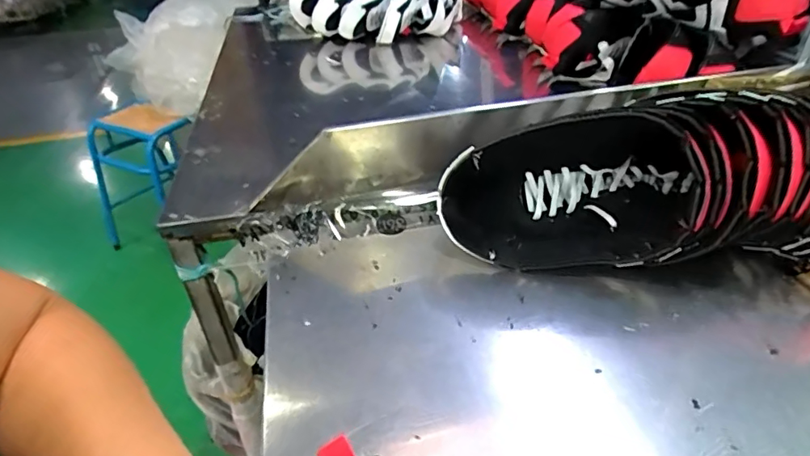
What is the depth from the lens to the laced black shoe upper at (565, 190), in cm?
50.4
